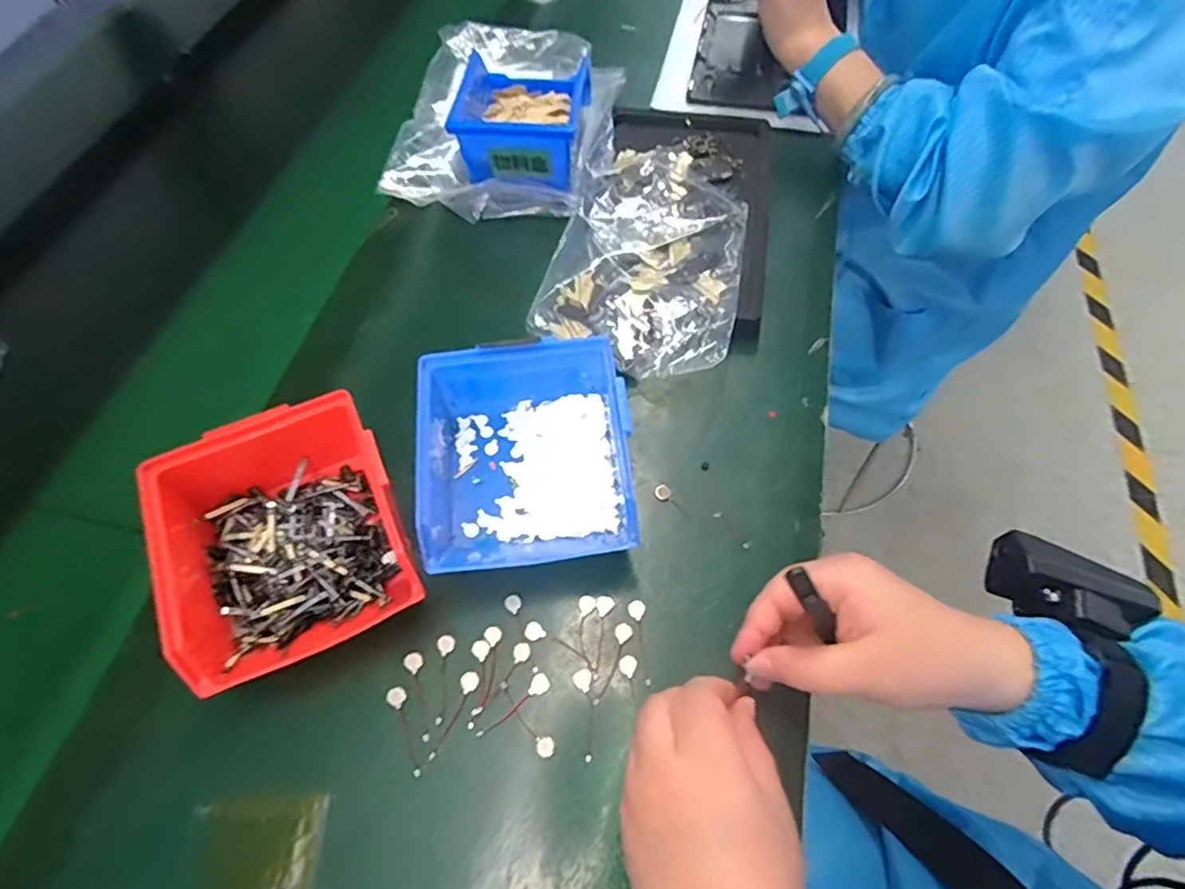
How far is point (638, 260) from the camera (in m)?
0.468
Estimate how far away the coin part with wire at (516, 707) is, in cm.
33.4
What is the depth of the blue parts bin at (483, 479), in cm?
38.0
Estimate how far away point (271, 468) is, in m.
0.322
